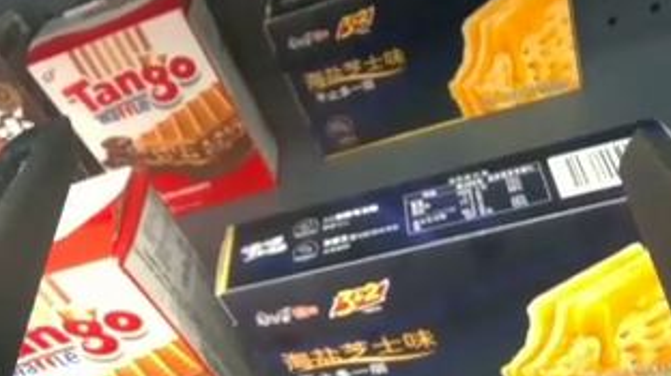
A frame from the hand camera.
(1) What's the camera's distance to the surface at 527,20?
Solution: 39.0 cm
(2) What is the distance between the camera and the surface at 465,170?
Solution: 24.9 cm
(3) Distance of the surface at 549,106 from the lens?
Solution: 42.0 cm
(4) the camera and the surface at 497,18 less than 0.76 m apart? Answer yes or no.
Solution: Yes
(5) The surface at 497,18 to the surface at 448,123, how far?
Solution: 7.3 cm
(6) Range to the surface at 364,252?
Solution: 23.4 cm
